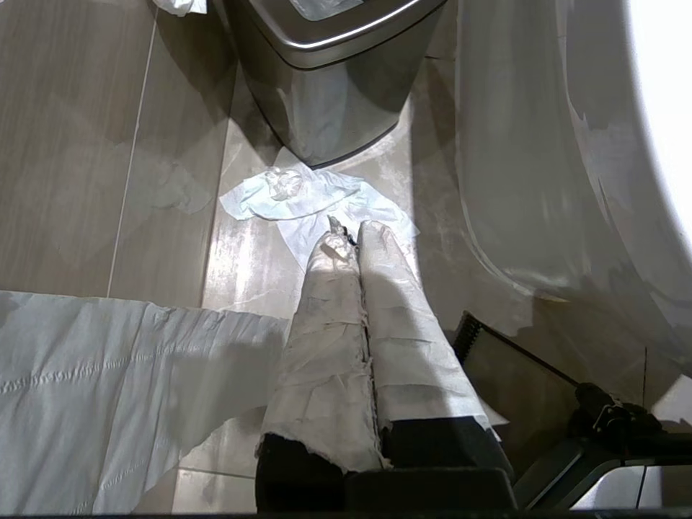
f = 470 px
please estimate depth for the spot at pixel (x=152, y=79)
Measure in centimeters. 40.2 centimeters
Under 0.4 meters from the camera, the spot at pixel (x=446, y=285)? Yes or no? no
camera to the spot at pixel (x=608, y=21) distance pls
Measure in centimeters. 27.3 centimeters
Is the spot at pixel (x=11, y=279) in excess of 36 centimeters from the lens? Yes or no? no
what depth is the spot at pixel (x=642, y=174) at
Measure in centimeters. 25.6 centimeters
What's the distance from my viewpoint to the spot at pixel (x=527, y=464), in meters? 0.597 meters
